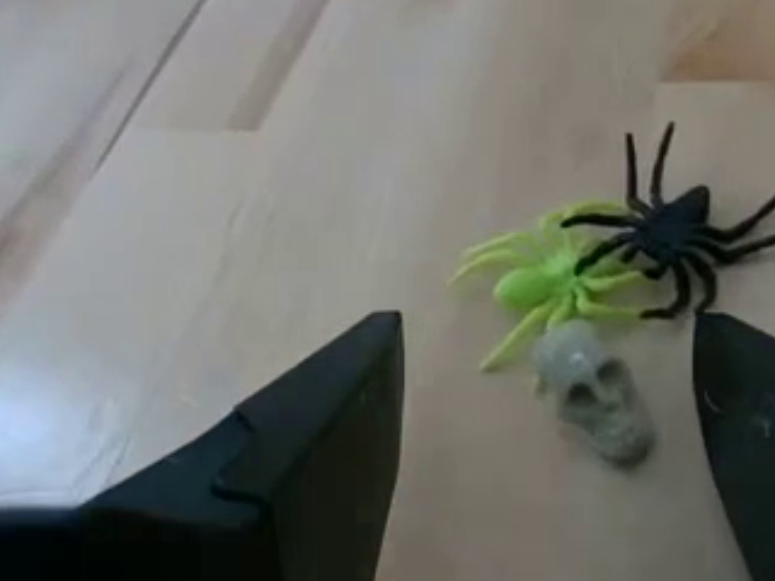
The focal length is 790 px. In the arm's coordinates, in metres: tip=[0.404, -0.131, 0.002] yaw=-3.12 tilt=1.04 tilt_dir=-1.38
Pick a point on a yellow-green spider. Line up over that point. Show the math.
Yellow-green spider: pixel (534, 282)
Where the gripper would land: (555, 355)
Error right in the image ≈ -0.004 m
Error up in the image ≈ 0.014 m
Image right, in the arm's axes = (cos(yaw), sin(yaw)) = (cos(-3.12), sin(-3.12)) = (-1.000, -0.022)
Image up, in the arm's axes = (-sin(yaw), cos(yaw)) = (0.022, -1.000)
Move = error right × image right + error up × image up = -0.004 × (-1.000, -0.022) + 0.014 × (0.022, -1.000) = (0.004, -0.014) m
New position = tip + move = (0.404, -0.131) + (0.004, -0.014) = (0.408, -0.145) m
Distance to move = √(0.004² + (-0.014)²) = 0.015 m
Lined up before the move (within 0.02 m)? 0.015 < 0.02, so yes
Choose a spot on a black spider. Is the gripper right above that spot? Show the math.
Black spider: pixel (679, 228)
Where the gripper would land: (555, 355)
Error right in the image ≈ 0.019 m
Error up in the image ≈ 0.020 m
Image right, in the arm's axes = (cos(yaw), sin(yaw)) = (cos(-3.12), sin(-3.12)) = (-1.000, -0.022)
Image up, in the arm's axes = (-sin(yaw), cos(yaw)) = (0.022, -1.000)
Move = error right × image right + error up × image up = 0.019 × (-1.000, -0.022) + 0.020 × (0.022, -1.000) = (-0.019, -0.020) m
New position = tip + move = (0.404, -0.131) + (-0.019, -0.020) = (0.385, -0.151) m
Distance to move = √((-0.019)² + (-0.020)²) = 0.028 m
Lined up (within 0.02 m)? 0.028 ≥ 0.02, so no
